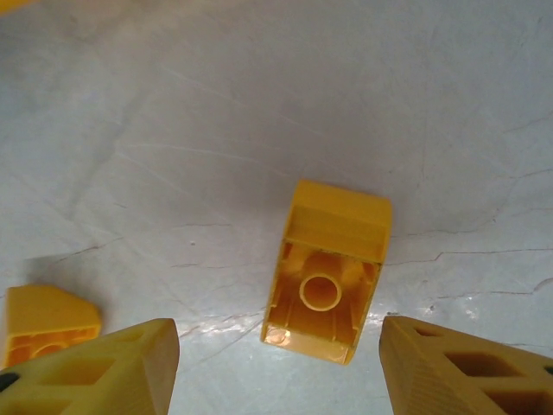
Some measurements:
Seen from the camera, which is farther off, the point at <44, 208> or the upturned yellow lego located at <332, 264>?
point at <44, 208>
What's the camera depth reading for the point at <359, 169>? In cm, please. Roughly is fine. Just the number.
12
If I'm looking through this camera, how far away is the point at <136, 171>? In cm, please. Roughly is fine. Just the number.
13
